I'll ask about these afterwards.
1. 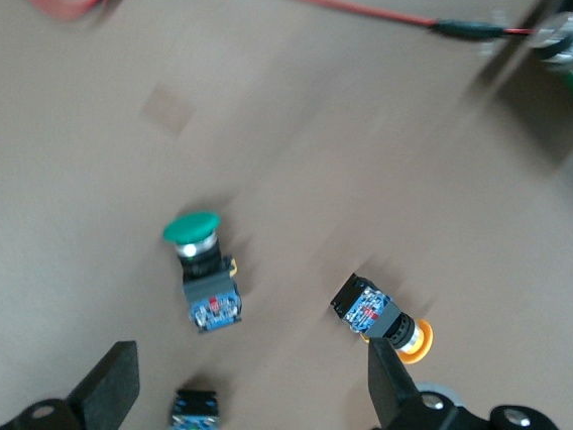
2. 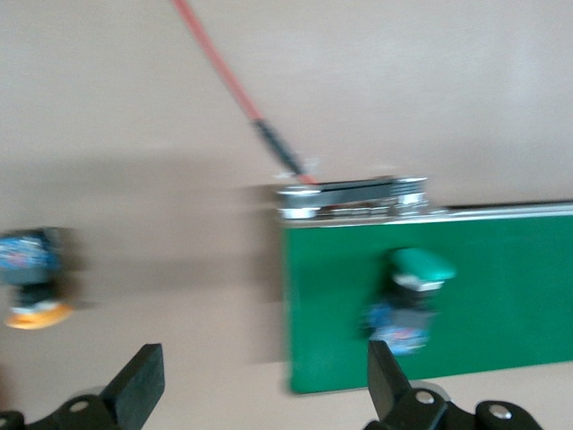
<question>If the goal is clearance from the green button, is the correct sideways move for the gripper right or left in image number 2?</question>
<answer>Left.</answer>
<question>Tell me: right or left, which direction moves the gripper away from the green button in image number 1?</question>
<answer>Right.</answer>
